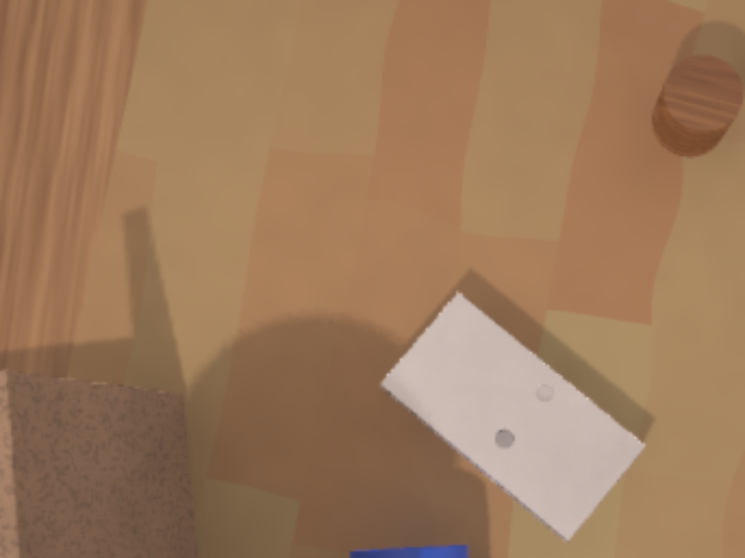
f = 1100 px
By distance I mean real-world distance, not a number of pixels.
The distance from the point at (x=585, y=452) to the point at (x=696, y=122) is 0.15 metres.
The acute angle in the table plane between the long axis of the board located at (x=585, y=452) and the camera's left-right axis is 41 deg.
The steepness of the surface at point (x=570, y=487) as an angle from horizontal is 0 deg.
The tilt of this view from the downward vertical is 14 deg.
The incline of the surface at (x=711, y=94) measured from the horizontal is 0 deg.
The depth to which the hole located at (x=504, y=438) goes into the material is 0.01 metres.
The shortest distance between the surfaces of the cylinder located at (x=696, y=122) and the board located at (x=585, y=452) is 0.11 metres.
